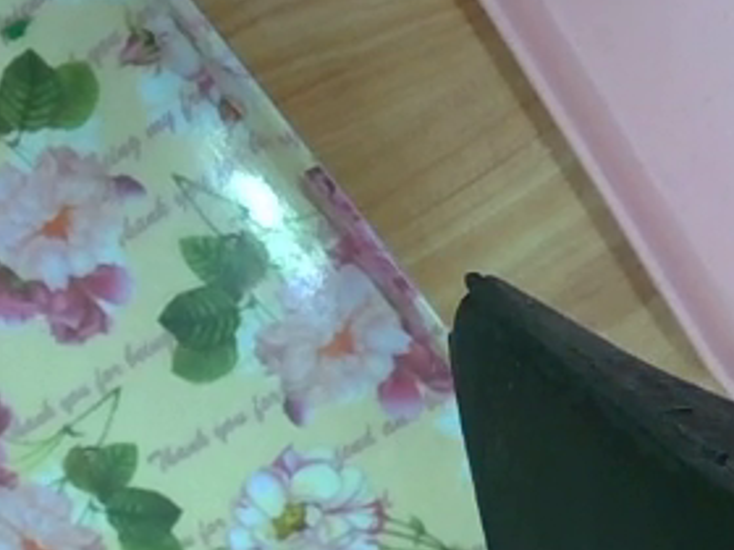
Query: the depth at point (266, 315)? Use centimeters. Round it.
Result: 25 cm
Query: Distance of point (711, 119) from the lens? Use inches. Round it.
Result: 9 in
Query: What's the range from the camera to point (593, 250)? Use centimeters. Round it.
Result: 24 cm
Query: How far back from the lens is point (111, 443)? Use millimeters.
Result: 259 mm
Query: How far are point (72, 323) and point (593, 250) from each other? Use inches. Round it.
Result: 4 in
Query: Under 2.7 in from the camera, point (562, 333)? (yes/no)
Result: No
